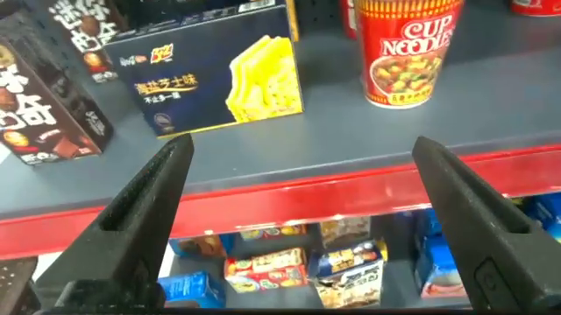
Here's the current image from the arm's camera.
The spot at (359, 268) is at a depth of 420 mm.
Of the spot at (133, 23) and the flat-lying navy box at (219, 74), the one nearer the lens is the flat-lying navy box at (219, 74).
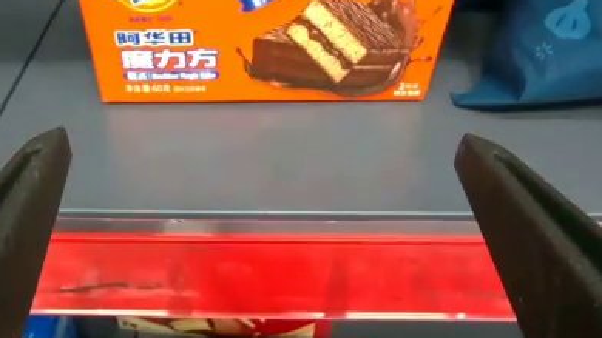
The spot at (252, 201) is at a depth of 226 mm.
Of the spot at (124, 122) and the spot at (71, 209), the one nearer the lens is the spot at (71, 209).
